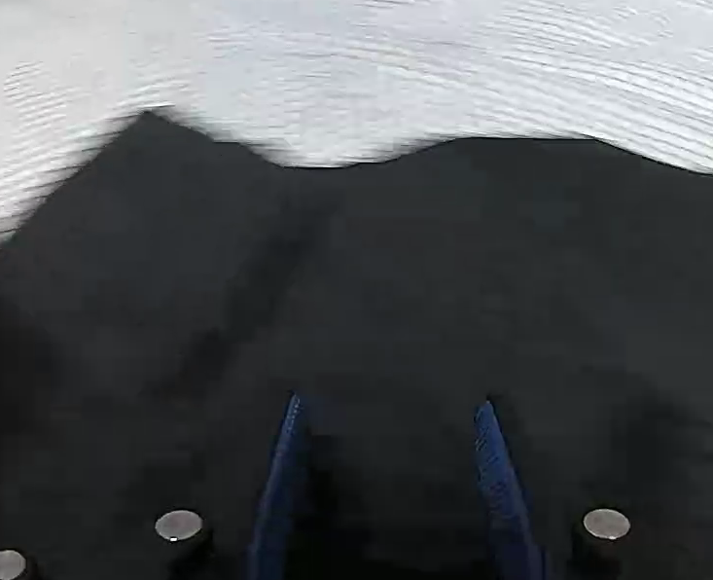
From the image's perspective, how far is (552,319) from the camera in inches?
5.35

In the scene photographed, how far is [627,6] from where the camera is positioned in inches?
12.06

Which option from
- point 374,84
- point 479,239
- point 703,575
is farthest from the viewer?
point 374,84

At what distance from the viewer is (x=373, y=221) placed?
0.163 m

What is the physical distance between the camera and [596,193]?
0.163m

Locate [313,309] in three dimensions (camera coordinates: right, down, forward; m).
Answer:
(-0.010, 0.005, 0.146)

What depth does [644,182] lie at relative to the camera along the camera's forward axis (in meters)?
0.164

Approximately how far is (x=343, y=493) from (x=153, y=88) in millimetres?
243

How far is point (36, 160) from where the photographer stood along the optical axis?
252mm

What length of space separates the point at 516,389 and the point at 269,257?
0.074 meters

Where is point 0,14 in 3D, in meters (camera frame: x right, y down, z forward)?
(-0.284, -0.212, 0.371)

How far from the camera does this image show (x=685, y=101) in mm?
248

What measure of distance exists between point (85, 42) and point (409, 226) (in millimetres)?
282

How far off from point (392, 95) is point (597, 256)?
147 millimetres

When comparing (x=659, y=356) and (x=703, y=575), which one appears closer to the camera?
(x=703, y=575)

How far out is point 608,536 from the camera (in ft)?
0.231

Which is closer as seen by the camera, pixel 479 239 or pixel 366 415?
pixel 366 415

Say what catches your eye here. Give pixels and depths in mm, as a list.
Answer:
- black pants (459, 296): 143 mm
- white bumpy mattress (411, 32): 297 mm
